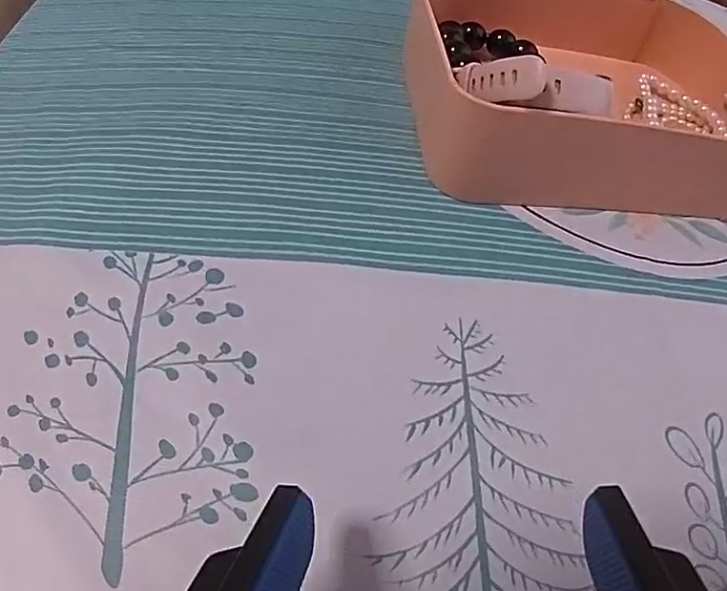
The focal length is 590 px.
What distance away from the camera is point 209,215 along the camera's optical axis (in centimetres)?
20.2

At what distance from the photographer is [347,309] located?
0.605 ft

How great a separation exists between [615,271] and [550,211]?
0.116 ft

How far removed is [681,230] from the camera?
226mm

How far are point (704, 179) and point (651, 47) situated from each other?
0.13 meters

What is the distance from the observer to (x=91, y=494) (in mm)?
142

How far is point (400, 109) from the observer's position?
24.7 cm

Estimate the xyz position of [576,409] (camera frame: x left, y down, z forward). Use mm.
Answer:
(-66, 35, 171)

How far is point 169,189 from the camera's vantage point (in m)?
0.21

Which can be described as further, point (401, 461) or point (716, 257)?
point (716, 257)

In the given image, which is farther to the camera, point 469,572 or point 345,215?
point 345,215

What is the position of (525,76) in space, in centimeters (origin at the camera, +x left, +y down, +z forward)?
(-5.0, -7.1, 17.5)

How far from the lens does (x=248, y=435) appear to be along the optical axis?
157 mm

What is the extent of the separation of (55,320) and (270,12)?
200 millimetres

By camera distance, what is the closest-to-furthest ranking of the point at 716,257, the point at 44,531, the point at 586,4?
the point at 44,531, the point at 716,257, the point at 586,4

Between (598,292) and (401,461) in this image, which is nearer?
(401,461)

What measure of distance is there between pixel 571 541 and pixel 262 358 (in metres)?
0.10

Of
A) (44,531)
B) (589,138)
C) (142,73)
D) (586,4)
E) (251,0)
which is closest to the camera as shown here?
(44,531)

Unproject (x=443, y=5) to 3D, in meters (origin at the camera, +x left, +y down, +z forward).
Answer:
(-0.035, -0.145, 0.266)

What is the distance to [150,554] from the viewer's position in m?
0.14

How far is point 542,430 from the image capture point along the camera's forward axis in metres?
0.17

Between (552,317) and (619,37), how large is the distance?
0.661 feet

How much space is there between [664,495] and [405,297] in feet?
0.34
